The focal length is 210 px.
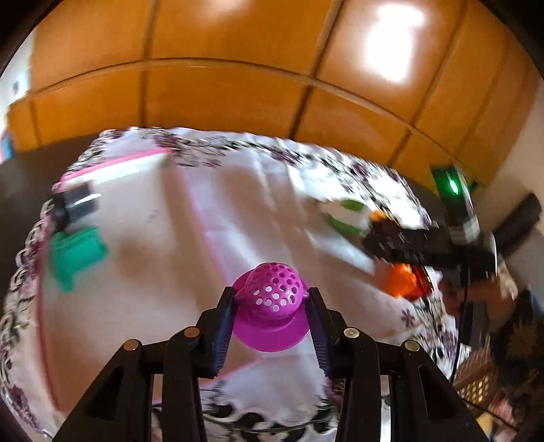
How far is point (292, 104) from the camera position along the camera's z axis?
432mm

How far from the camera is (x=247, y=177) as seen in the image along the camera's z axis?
0.316 m

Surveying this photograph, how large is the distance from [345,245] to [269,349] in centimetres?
21.6

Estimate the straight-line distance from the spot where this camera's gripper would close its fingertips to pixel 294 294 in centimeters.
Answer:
3.1

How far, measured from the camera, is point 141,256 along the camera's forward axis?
0.610 ft

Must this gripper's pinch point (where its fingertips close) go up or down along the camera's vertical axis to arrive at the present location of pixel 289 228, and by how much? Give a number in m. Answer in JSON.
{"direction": "up", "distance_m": 0.046}

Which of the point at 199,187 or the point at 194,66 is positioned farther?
the point at 194,66

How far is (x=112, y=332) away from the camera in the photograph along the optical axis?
0.429 feet

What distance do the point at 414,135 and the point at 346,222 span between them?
1.866 ft

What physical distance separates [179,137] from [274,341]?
400 millimetres

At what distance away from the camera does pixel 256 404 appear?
0.427 feet

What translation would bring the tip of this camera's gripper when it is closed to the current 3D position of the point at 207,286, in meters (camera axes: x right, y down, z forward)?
(-0.059, 0.011, 0.057)

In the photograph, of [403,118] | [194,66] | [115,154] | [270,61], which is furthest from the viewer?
[403,118]

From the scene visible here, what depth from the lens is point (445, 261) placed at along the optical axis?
0.145 meters

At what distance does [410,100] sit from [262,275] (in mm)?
693

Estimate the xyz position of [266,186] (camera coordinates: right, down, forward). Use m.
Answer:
(-0.005, -0.078, 0.315)

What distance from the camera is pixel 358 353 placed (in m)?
0.061

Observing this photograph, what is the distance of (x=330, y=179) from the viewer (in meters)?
0.392

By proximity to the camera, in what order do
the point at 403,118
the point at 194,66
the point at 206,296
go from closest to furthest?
the point at 206,296
the point at 194,66
the point at 403,118

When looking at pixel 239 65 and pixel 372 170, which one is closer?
pixel 239 65

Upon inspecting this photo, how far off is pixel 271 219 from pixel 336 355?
219 mm

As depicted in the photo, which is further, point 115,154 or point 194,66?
point 194,66

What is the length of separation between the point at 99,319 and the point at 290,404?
0.185 metres

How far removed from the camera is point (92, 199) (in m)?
0.206

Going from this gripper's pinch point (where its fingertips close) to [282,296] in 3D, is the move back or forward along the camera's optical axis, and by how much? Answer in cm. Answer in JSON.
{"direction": "back", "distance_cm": 3.1}

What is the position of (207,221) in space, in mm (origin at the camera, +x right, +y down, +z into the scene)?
(-74, -19, 239)

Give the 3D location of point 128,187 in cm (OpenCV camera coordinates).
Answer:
(-19.7, -7.0, 23.7)
